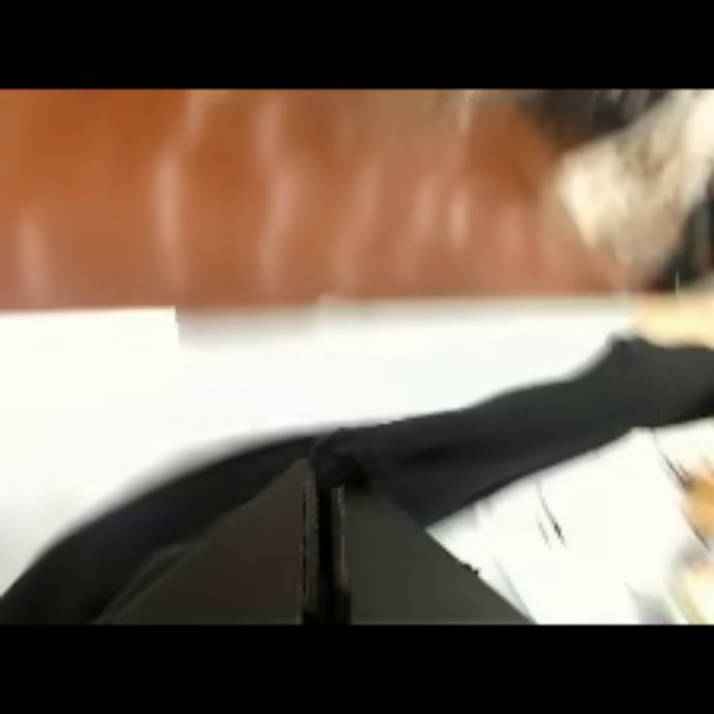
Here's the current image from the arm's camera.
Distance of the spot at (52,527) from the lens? 64.4 centimeters
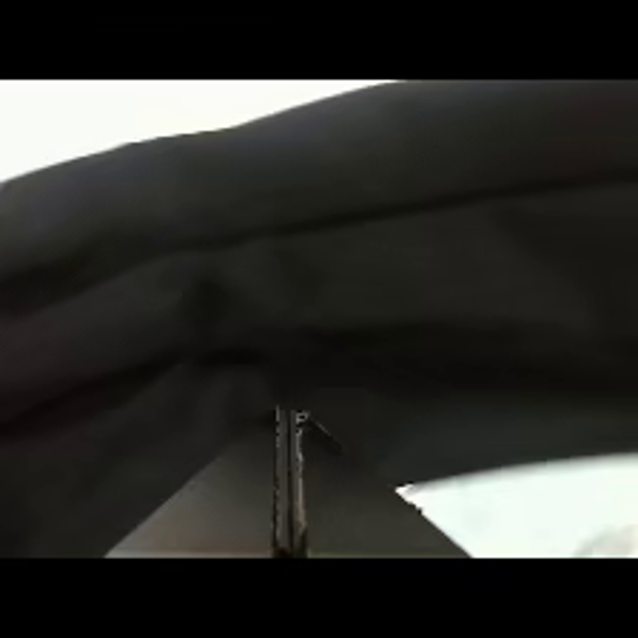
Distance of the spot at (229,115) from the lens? 28.9 centimeters
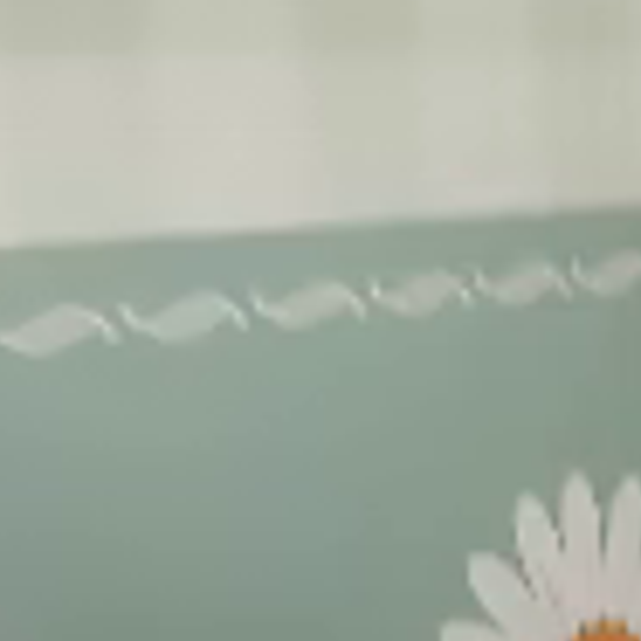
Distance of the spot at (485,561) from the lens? 41.6 centimeters
